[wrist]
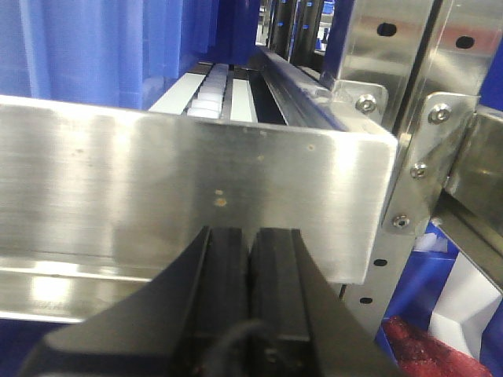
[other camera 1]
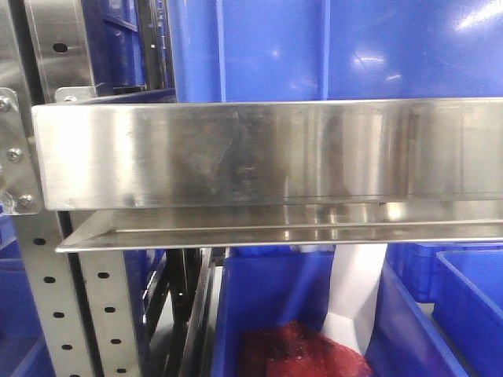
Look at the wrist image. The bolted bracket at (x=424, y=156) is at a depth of 296 mm.
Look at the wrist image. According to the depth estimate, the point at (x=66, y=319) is 186 mm from the camera.
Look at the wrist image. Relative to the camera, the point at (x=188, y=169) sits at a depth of 161 mm.
